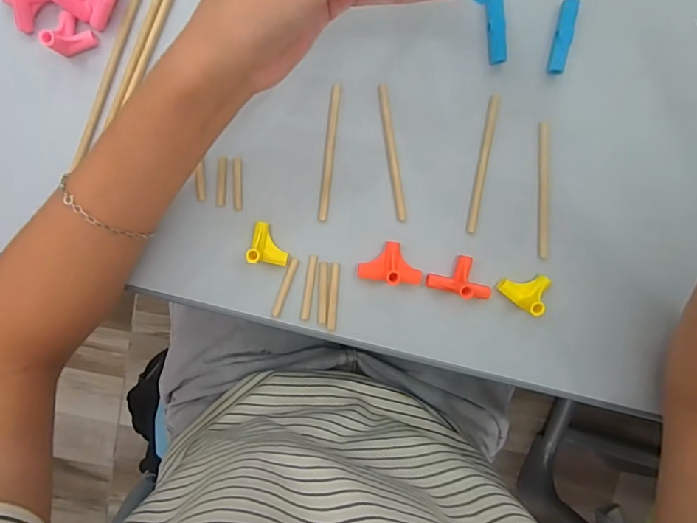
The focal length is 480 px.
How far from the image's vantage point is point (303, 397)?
1.489ft

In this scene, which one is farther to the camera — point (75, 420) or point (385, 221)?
point (75, 420)

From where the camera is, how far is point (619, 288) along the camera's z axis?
339 mm

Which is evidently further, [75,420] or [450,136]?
[75,420]

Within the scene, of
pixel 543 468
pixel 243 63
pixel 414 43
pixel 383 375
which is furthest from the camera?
pixel 543 468

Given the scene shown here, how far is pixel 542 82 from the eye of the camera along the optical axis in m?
0.327

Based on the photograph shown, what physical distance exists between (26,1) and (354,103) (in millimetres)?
208

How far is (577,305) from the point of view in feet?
1.116

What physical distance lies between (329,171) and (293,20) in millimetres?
116

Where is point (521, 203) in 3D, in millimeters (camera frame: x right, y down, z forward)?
(113, -38, 332)

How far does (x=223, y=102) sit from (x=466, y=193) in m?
0.167

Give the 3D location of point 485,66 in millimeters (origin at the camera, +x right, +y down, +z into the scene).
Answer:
(85, -122, 319)

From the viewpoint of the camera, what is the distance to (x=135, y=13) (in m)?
0.305

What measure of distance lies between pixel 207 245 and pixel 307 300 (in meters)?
0.078

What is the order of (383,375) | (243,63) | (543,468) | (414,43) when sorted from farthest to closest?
(543,468), (383,375), (414,43), (243,63)

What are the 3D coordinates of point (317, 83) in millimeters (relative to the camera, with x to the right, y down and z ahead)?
(-20, -112, 312)

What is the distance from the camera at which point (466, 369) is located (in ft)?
1.125

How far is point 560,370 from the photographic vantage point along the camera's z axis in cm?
34.1

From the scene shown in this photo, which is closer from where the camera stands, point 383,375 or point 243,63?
point 243,63

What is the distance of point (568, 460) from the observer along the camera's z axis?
3.357 feet

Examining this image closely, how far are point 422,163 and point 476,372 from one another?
14.8 cm

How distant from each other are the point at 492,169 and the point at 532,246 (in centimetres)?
5.8

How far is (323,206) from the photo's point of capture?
0.323 meters
